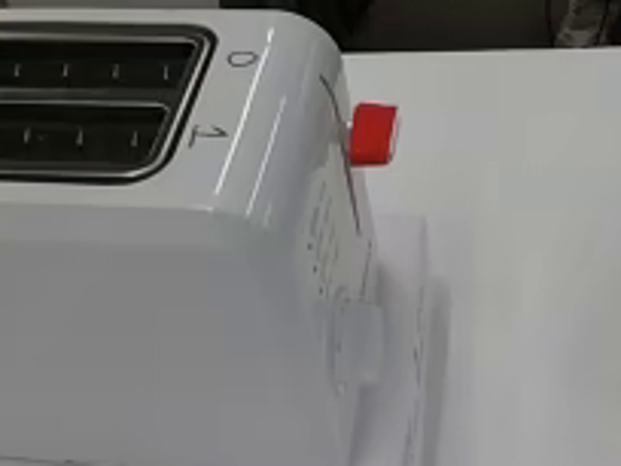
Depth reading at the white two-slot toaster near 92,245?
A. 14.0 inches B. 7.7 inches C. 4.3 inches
A
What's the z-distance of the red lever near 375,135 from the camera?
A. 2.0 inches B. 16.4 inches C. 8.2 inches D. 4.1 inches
B
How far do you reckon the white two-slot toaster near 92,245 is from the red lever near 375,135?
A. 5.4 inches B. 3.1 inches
A
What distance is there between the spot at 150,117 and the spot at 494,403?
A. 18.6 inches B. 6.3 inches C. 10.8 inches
C
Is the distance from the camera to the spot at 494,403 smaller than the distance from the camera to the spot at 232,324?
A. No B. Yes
A
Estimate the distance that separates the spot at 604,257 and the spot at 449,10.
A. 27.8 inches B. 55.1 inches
B
